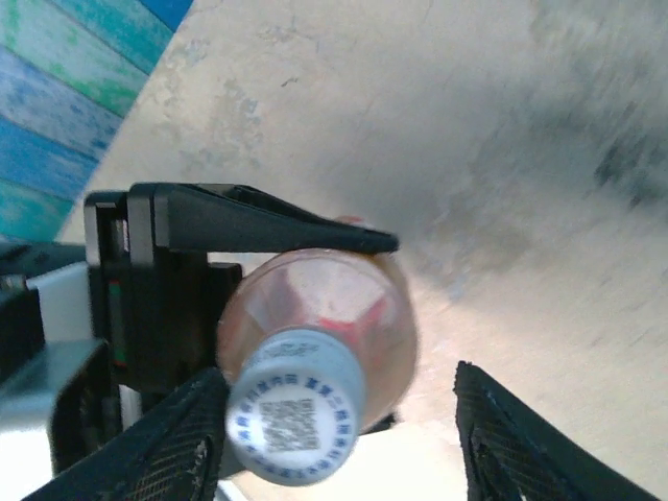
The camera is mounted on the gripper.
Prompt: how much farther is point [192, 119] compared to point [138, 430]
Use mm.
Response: by 461 mm

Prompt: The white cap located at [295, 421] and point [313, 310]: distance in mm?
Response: About 38 mm, straight-line.

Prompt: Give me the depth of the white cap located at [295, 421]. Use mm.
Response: Roughly 86 mm from the viewpoint.

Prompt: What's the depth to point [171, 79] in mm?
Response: Depth: 568 mm.

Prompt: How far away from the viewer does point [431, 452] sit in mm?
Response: Roughly 303 mm.

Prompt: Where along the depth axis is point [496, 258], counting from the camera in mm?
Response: The camera is 317 mm from point [496, 258].

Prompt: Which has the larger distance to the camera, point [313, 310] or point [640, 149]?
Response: Point [640, 149] is further.

